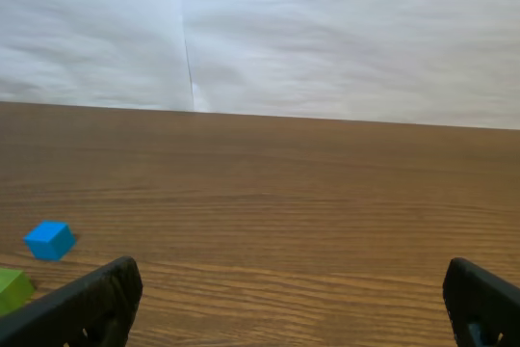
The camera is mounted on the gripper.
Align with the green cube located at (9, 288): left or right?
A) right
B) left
B
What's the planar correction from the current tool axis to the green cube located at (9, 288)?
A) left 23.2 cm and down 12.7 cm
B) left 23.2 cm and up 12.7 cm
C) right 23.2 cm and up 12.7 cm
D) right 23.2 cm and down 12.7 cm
A
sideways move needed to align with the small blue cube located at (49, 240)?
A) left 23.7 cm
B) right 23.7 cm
A
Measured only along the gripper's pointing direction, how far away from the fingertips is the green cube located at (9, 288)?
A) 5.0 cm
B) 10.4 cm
B
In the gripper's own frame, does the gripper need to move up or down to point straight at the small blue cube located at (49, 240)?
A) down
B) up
A
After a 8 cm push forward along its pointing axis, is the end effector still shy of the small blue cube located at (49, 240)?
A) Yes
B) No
A
